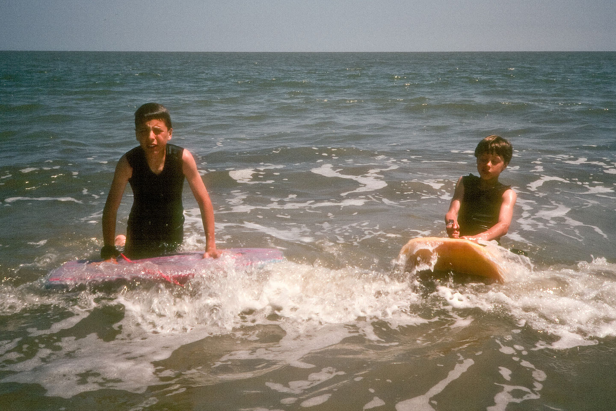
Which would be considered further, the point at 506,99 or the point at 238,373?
the point at 506,99

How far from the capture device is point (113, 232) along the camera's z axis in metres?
3.79

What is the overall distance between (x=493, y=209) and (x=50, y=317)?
3651mm

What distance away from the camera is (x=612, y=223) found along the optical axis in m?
5.43

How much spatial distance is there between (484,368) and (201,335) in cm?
172

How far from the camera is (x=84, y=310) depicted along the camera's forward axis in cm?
341

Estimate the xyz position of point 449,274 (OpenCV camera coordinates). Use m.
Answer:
(1.16, 0.57, 3.88)

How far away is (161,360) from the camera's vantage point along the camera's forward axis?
8.98ft

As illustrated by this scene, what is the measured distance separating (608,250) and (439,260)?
2096mm

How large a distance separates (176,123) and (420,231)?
8980mm

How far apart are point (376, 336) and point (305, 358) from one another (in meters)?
0.53

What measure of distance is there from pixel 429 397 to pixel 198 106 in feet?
48.1

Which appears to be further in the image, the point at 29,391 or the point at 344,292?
the point at 344,292

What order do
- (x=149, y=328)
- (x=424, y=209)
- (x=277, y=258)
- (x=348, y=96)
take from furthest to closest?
(x=348, y=96)
(x=424, y=209)
(x=277, y=258)
(x=149, y=328)

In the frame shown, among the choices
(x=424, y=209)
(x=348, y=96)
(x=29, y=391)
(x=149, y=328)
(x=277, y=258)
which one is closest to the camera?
(x=29, y=391)

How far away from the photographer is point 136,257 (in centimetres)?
415

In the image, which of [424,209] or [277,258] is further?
[424,209]

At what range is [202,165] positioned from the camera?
8242 millimetres

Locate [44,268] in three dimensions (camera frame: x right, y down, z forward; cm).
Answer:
(-239, 57, 430)

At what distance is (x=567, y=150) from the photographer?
914cm

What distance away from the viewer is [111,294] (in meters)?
3.61

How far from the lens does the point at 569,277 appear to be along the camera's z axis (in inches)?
156

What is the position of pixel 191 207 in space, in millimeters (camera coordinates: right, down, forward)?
(-1559, 26, 6305)
